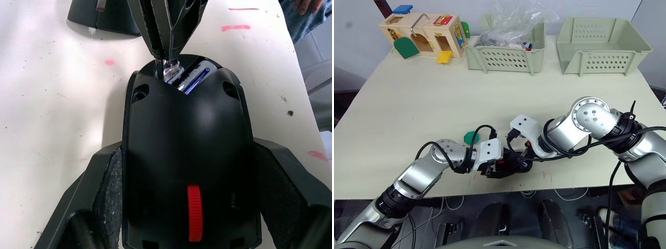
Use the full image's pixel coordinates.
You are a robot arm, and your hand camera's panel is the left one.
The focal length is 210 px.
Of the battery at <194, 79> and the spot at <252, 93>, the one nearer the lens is the battery at <194, 79>.
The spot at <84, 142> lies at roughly 10.4 centimeters from the camera.
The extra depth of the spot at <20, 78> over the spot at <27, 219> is 3.1 centimeters.
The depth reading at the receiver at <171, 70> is 10.0 centimeters.
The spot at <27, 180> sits 9.5 centimeters from the camera.
